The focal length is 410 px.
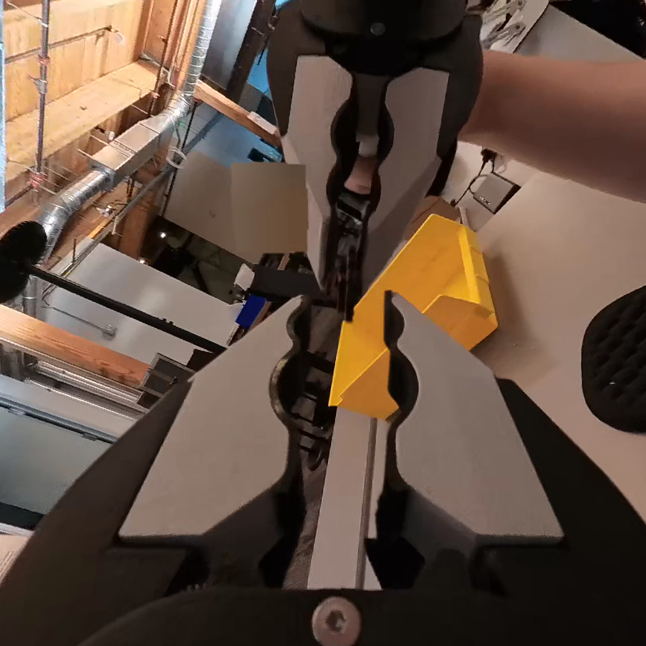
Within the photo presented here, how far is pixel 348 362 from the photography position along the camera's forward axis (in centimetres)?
74.7

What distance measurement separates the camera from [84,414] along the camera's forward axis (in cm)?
399.9

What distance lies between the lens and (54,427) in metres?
3.939

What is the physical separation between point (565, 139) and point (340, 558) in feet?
1.988

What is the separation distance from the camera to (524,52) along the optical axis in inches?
37.84

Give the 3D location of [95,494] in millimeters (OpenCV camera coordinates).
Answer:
(-38, 29, 72)

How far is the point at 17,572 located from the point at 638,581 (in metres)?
0.088

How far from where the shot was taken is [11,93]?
393.3 cm

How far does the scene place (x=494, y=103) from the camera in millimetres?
256

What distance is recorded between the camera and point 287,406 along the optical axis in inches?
3.92

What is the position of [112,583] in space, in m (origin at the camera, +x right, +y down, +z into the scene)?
(-0.029, 0.037, 0.059)

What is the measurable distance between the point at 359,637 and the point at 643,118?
1.052ft

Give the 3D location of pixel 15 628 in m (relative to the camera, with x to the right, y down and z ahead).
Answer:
(-0.039, 0.040, 0.055)

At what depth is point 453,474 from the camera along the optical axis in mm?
71

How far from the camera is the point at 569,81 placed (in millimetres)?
248
